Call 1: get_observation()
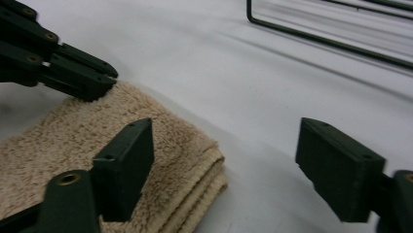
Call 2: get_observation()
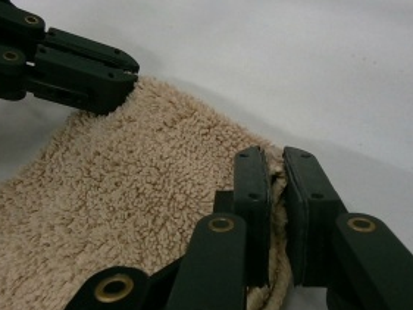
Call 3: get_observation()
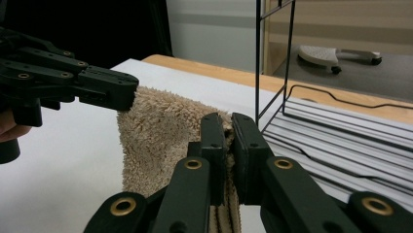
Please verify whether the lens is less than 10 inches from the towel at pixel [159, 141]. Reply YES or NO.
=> YES
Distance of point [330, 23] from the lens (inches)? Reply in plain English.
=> Seen from the camera, point [330, 23] lies at a depth of 47 inches.
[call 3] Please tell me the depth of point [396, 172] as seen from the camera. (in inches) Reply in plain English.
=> The distance between the lens and point [396, 172] is 10 inches.
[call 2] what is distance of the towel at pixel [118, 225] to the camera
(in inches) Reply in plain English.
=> The towel at pixel [118, 225] appears at a camera distance of 4 inches.
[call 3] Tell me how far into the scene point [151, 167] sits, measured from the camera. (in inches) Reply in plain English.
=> Seen from the camera, point [151, 167] lies at a depth of 6 inches.
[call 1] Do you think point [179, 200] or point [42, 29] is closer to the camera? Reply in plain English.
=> The nearer to the camera, of point [179, 200] and point [42, 29], is point [179, 200].
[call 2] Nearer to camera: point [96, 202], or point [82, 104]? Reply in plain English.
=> Comparing point [96, 202] and point [82, 104], the smaller distance from the camera belongs to point [96, 202].
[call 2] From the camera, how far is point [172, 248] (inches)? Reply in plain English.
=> Judging by eye, point [172, 248] is 4 inches from the camera.
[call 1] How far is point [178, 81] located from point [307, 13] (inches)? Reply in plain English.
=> The segment joining point [178, 81] and point [307, 13] has a length of 5 inches.
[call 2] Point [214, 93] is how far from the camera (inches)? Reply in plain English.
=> Point [214, 93] is at a depth of 6 inches.
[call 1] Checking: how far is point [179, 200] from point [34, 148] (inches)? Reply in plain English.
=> The real-world distance between point [179, 200] and point [34, 148] is approximately 4 inches.
